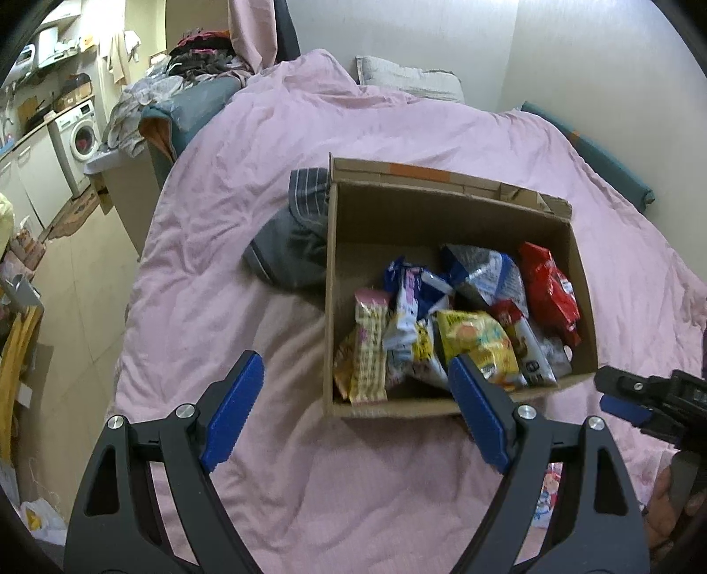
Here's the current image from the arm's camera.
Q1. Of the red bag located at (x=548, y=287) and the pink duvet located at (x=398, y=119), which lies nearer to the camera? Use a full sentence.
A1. Of the red bag located at (x=548, y=287) and the pink duvet located at (x=398, y=119), the one in front from the camera's view is the red bag.

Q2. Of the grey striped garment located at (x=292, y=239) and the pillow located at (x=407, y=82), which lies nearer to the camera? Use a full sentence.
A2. Of the grey striped garment located at (x=292, y=239) and the pillow located at (x=407, y=82), the one in front from the camera's view is the grey striped garment.

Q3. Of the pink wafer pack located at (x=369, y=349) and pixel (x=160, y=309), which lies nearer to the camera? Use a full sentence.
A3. Of the pink wafer pack located at (x=369, y=349) and pixel (x=160, y=309), the one in front from the camera's view is the pink wafer pack located at (x=369, y=349).

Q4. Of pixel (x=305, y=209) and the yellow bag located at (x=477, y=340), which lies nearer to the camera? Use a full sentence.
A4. Of pixel (x=305, y=209) and the yellow bag located at (x=477, y=340), the one in front from the camera's view is the yellow bag located at (x=477, y=340).

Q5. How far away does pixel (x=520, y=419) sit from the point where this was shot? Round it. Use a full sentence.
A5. Pixel (x=520, y=419) has a depth from the camera of 6 cm.

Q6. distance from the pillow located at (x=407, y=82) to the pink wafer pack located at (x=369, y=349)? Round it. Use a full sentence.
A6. The vector from the pillow located at (x=407, y=82) to the pink wafer pack located at (x=369, y=349) has a length of 147 cm.

